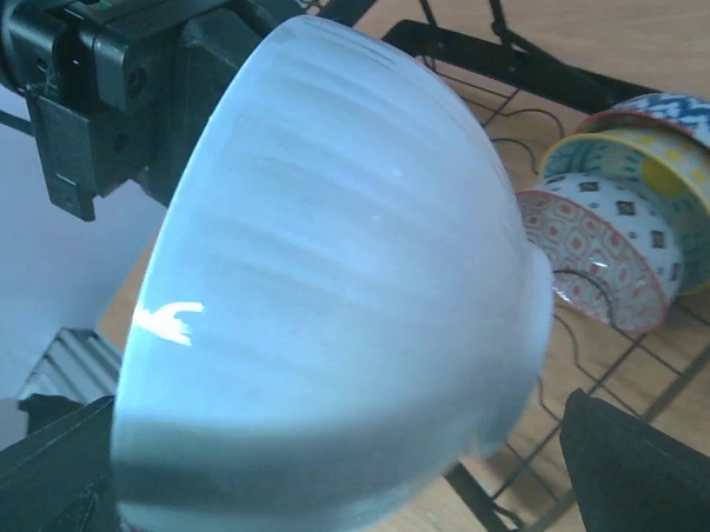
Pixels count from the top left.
Depth of the spot at (x=498, y=53) from the viewer? 41.1 cm
Taking depth into account, what's the distance between the spot at (x=498, y=53) and the spot at (x=444, y=166)? 39.0 cm
What's the z-distance of the spot at (x=424, y=377) from the camera? 7.6 cm
nearer the camera? the spot at (x=410, y=51) or the spot at (x=439, y=457) the spot at (x=439, y=457)
What's the range from the camera to the spot at (x=334, y=310)? 6.6 cm
Check whether the distance from the camera to the spot at (x=188, y=190) exceeds 9.6 cm. (yes/no) no
Quick one: depth of the spot at (x=444, y=166)? 8.1 cm
